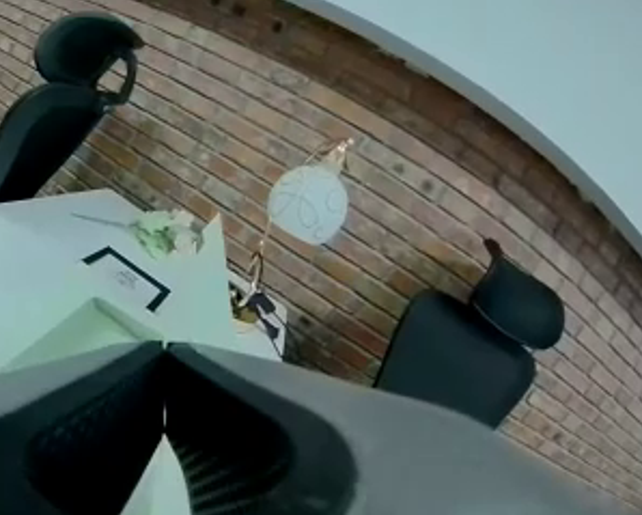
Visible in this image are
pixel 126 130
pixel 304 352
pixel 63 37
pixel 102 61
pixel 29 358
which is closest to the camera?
pixel 29 358

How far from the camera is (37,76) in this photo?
2.121 ft

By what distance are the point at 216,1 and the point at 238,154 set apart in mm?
428

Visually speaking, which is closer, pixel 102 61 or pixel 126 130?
pixel 102 61

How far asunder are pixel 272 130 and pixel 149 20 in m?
0.482

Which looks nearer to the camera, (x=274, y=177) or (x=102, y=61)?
(x=102, y=61)

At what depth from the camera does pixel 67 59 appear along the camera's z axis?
36.2 centimetres

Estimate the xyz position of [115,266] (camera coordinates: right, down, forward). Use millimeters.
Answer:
(-344, 29, 488)

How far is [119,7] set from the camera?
0.628m

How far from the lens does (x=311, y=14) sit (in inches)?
27.63

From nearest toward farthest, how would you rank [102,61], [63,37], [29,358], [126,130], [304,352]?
[29,358], [63,37], [102,61], [126,130], [304,352]

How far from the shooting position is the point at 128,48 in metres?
0.461

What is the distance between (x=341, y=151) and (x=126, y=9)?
766 millimetres

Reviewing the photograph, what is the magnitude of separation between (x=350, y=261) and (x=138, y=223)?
1.739 ft

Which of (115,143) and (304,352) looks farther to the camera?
(304,352)

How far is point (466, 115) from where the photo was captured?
80.4cm

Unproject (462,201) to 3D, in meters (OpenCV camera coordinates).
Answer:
(0.357, -0.126, 0.862)

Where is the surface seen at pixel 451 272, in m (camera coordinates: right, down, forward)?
(0.336, 0.044, 0.910)

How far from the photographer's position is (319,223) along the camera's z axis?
519mm

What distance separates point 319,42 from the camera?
0.725 metres

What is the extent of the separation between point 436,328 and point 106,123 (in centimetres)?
97.5

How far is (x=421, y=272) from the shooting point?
0.904 m

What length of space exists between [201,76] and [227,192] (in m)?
0.321
